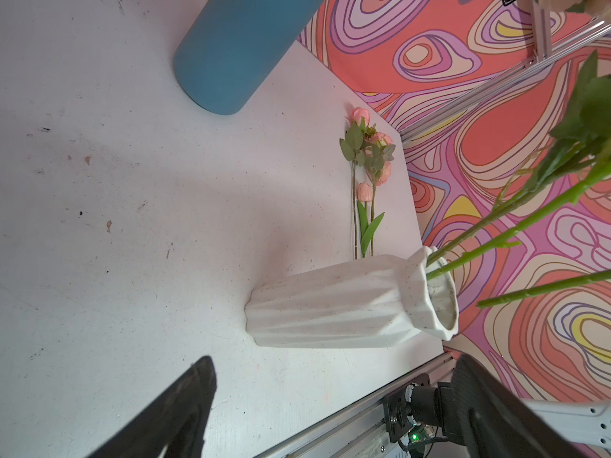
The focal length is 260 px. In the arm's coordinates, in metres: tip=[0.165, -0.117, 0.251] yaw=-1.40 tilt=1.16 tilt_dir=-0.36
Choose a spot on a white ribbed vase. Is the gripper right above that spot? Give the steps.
White ribbed vase: at (342, 302)
Going straight down, the gripper lands at: (136, 361)
Gap right in the picture ≈ 0.099 m
Gap up in the picture ≈ 0.044 m
Picture right, in the arm's axes = (cos(yaw), sin(yaw)) = (cos(-1.40), sin(-1.40)) = (0.170, -0.985)
Picture up, in the arm's axes = (-sin(yaw), cos(yaw)) = (0.985, 0.170)
Move = gap right × picture right + gap up × picture up = 0.099 × (0.170, -0.985) + 0.044 × (0.985, 0.170) = (0.060, -0.090) m
New position = tip + move = (0.165, -0.117) + (0.060, -0.090) = (0.225, -0.207) m
Distance to move = √(0.060² + (-0.090)²) = 0.108 m
Lined up (within 0.02 m)? 0.108 ≥ 0.02, so no
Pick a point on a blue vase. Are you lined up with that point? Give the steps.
Blue vase: at (235, 52)
Going straight down, the gripper lands at: (136, 361)
Gap right in the picture ≈ -0.013 m (as if seen from straight overhead; perspective puts the point's pixel right of the landing spot)
Gap up in the picture ≈ 0.299 m
Picture right, in the arm's axes = (cos(yaw), sin(yaw)) = (cos(-1.40), sin(-1.40)) = (0.170, -0.985)
Picture up, in the arm's axes = (-sin(yaw), cos(yaw)) = (0.985, 0.170)
Move = gap right × picture right + gap up × picture up = -0.013 × (0.170, -0.985) + 0.299 × (0.985, 0.170) = (0.292, 0.064) m
New position = tip + move = (0.165, -0.117) + (0.292, 0.064) = (0.457, -0.053) m
Distance to move = √(0.292² + 0.064²) = 0.299 m
Lined up (within 0.02 m)? 0.299 ≥ 0.02, so no
